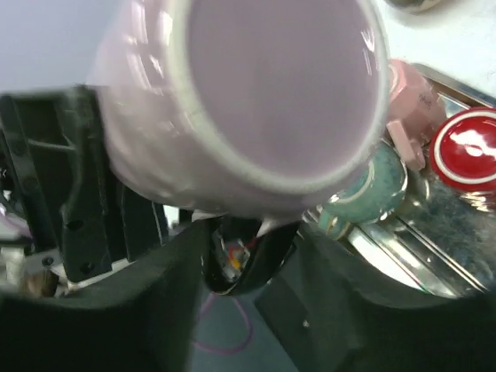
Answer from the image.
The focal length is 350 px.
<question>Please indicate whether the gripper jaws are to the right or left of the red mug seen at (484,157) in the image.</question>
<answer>left</answer>
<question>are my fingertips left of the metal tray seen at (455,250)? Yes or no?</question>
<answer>Yes</answer>
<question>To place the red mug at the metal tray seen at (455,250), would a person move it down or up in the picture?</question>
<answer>down</answer>
